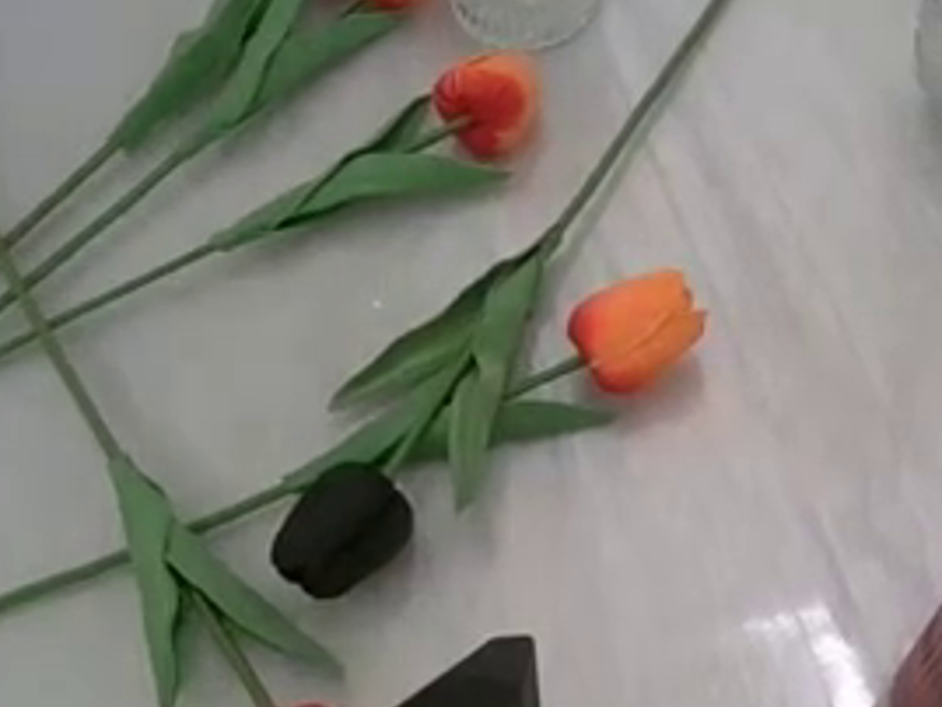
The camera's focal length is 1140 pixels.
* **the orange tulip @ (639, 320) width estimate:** 41 mm
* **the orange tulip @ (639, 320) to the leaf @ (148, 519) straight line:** 172 mm
